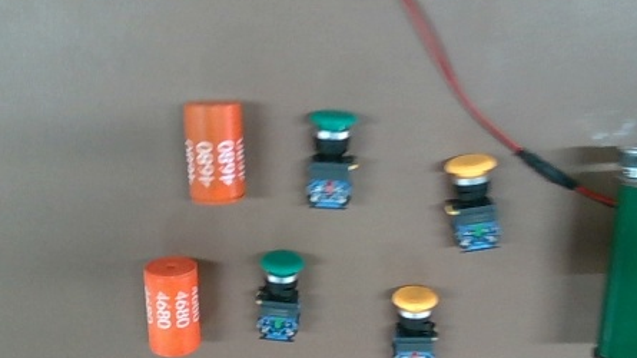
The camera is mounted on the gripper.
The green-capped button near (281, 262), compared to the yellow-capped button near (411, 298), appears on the left side in the image.
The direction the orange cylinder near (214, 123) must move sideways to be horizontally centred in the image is right.
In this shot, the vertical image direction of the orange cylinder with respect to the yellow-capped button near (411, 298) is up.
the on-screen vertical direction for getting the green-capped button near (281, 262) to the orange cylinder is up
